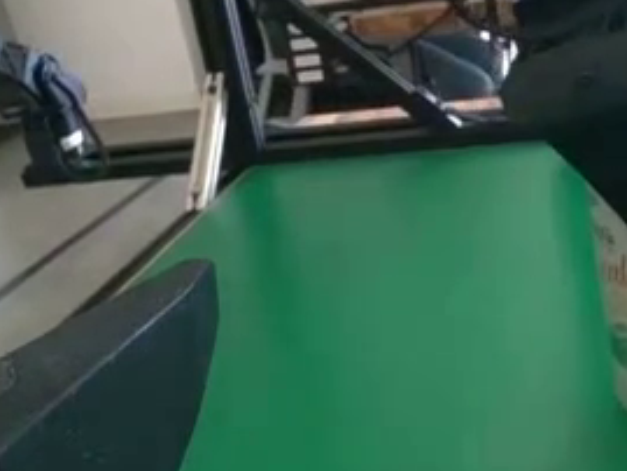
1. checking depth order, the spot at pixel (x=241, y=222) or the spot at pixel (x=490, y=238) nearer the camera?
spot at pixel (x=490, y=238)
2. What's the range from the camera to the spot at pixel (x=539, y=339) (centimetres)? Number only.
43.1
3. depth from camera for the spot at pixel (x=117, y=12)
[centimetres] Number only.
427.3
